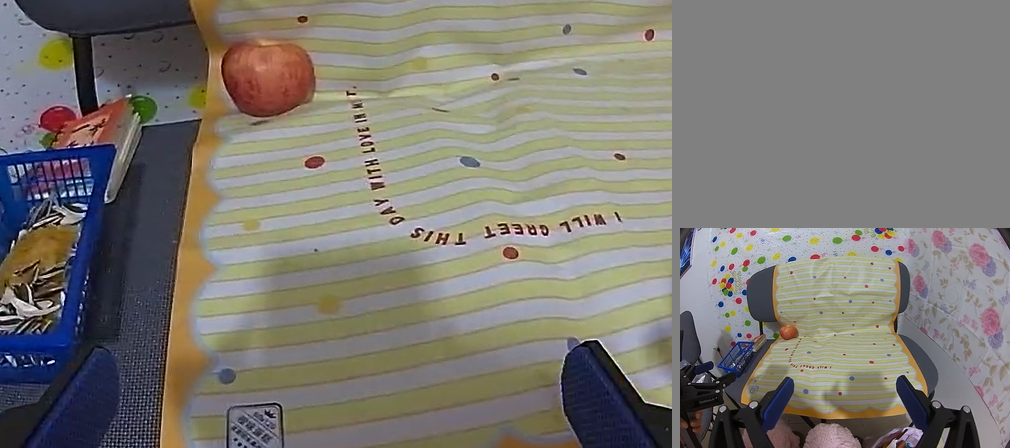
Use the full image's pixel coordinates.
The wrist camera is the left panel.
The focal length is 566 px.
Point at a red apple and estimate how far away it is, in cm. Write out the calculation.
Location: (266, 78)
Edge pixels: (221, 79), (316, 79)
Size in pixels = 316 − 221 = 95 px
True size ≈ 8.4 cm
Depth = focal length × true size / size in pixels = 566 × 8.4 / 95 = 50.0 cm
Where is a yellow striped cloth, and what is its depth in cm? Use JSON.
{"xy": [469, 212], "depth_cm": 36.0}
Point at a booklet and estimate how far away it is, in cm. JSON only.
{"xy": [103, 125], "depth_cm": 44.8}
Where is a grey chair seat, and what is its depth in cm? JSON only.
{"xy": [142, 304], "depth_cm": 33.7}
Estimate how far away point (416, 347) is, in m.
0.296
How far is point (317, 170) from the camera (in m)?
0.424
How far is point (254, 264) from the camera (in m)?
0.357
